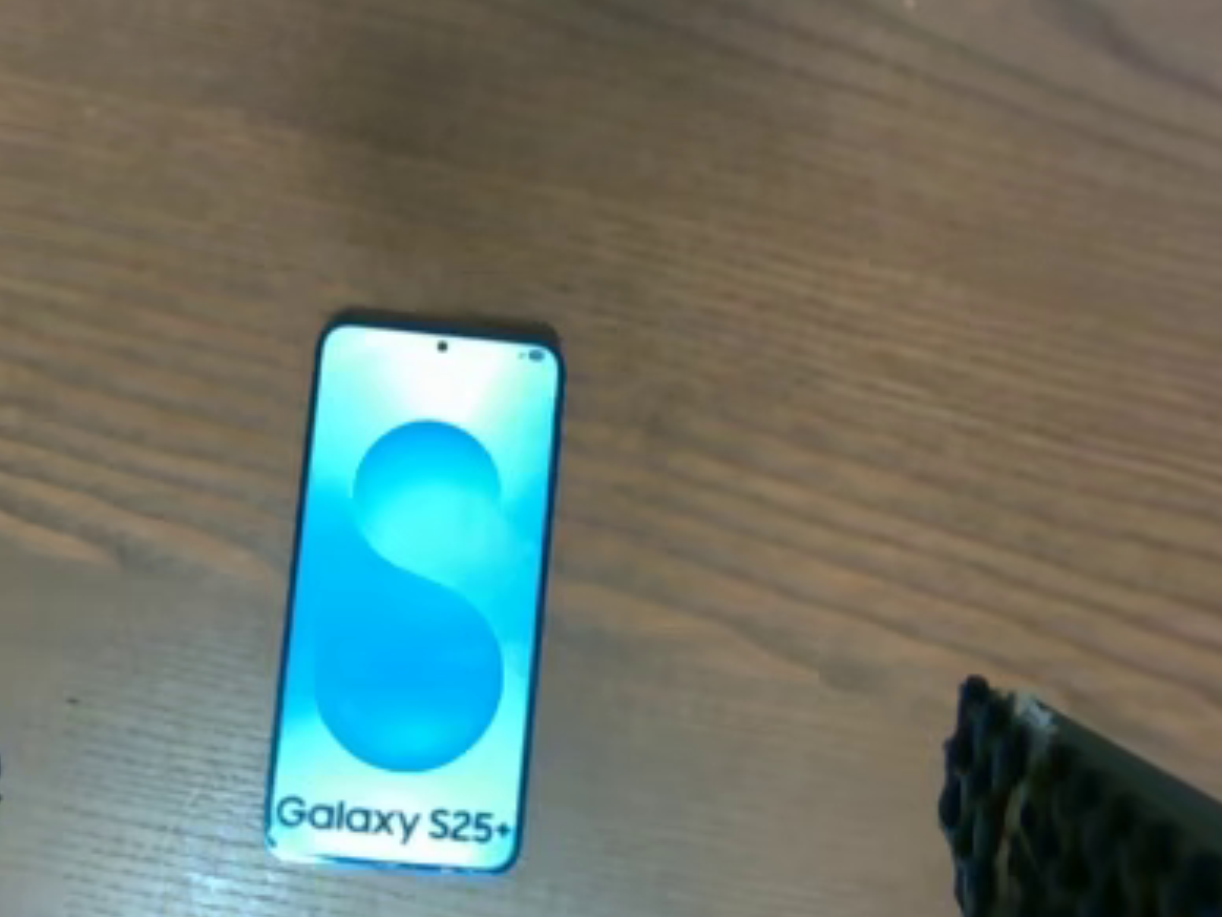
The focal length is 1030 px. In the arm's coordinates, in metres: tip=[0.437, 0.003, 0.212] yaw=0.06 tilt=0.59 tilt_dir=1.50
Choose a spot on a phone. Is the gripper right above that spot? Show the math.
Phone: pixel (426, 493)
Going straight down, the gripper lands at: (407, 586)
Gap right in the image ≈ 0.005 m
Gap up in the image ≈ 0.028 m
Image right, in the arm's axes = (cos(yaw), sin(yaw)) = (cos(0.06), sin(0.06)) = (0.998, 0.060)
Image up, in the arm's axes = (-sin(yaw), cos(yaw)) = (-0.060, 0.998)
Move = gap right × image right + gap up × image up = 0.005 × (0.998, 0.060) + 0.028 × (-0.060, 0.998) = (0.003, 0.028) m
Target = tip + move = (0.437, 0.003) + (0.003, 0.028) = (0.440, 0.031) m
Distance to move = √(0.003² + 0.028²) = 0.028 m
Lined up (within 0.02 m)? 0.028 ≥ 0.02, so no
